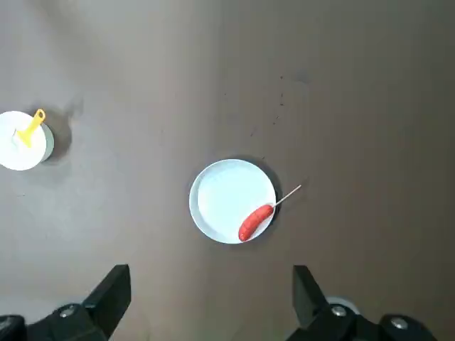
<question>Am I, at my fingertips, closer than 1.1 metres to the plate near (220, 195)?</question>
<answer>Yes.</answer>
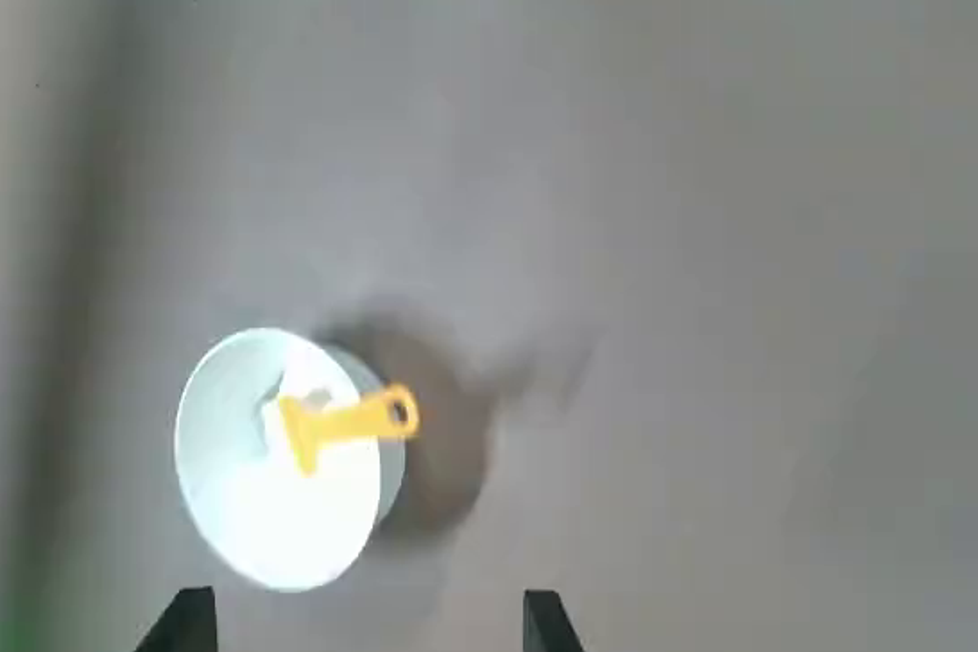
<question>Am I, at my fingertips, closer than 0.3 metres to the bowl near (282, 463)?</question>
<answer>Yes.</answer>
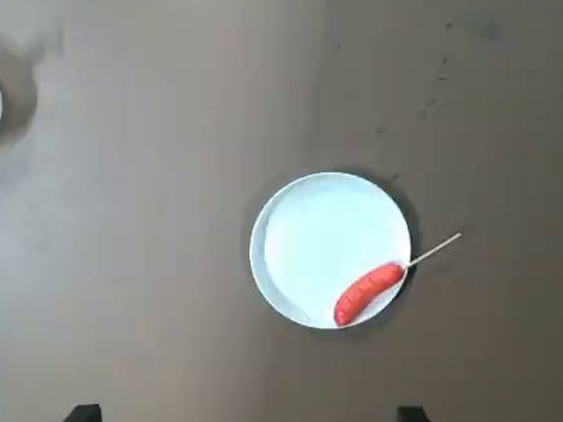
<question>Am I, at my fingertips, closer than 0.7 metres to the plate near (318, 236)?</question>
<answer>Yes.</answer>
